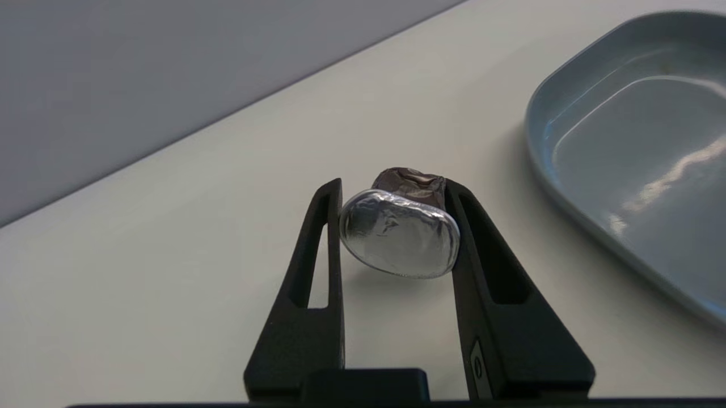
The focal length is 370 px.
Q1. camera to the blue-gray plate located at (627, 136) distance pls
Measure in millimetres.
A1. 170 mm

